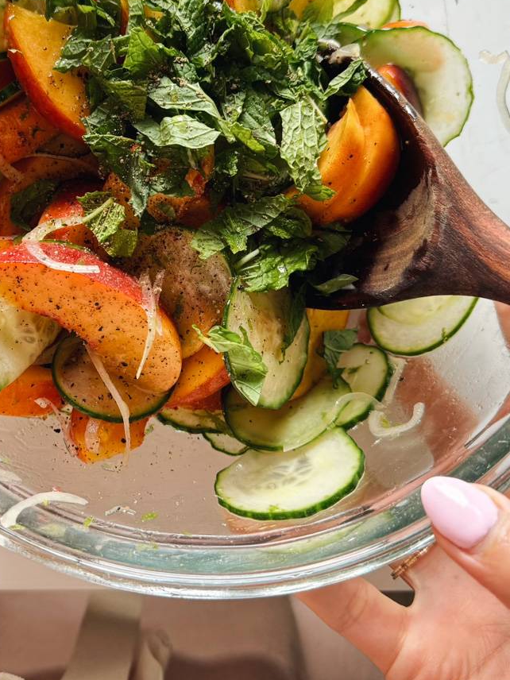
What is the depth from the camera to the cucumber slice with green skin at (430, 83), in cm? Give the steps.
Opposite edges: (368, 32), (460, 134)
Physical size across the line of sight ≈ 4.0 cm
Size in the image = √((460 - 368)² + (134 - 32)²) = 137 px
Focal length ≈ 990 px
Distance from the camera = focal length · physical size / size in the image = 990 · 4.0 / 137 = 28.9 cm
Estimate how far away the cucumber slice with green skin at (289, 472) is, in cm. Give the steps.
Opposite edges: (217, 499), (364, 461)
Physical size across the line of sight ≈ 4.2 cm
Size in the image = √((364 - 217)² + (499 - 461)²) = 152 px
Distance from the camera = focal length · physical size / size in the image = 990 · 4.2 / 152 = 27.4 cm
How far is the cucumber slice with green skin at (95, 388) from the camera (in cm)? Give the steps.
Opposite edges: (55, 350), (158, 411)
Physical size across the line of sight ≈ 3.3 cm
Size in the image = √((158 - 55)² + (411 - 350)²) = 120 px
Distance from the camera = focal length · physical size / size in the image = 990 · 3.3 / 120 = 27.2 cm
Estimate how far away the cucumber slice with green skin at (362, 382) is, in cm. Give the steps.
Opposite edges: (355, 343), (354, 425)
Physical size across the line of sight ≈ 2.5 cm
Size in the image = √((355 - 354)² + (425 - 343)²) = 82 px
Distance from the camera = focal length · physical size / size in the image = 990 · 2.5 / 82 = 30.2 cm
